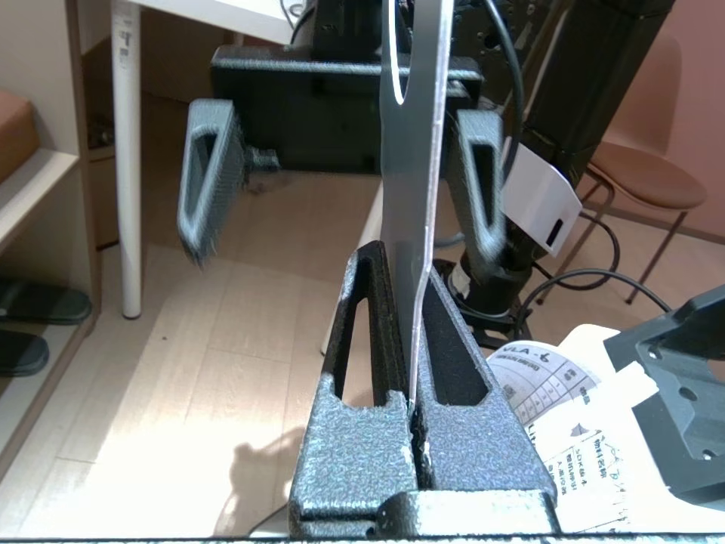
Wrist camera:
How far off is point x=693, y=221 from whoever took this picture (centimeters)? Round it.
219 cm
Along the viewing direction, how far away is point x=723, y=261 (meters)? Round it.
2.24 m
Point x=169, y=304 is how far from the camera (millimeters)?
1157 mm
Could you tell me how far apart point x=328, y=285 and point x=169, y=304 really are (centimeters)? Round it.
43 cm
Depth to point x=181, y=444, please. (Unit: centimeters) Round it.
93 cm
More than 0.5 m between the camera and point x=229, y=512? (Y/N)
Y
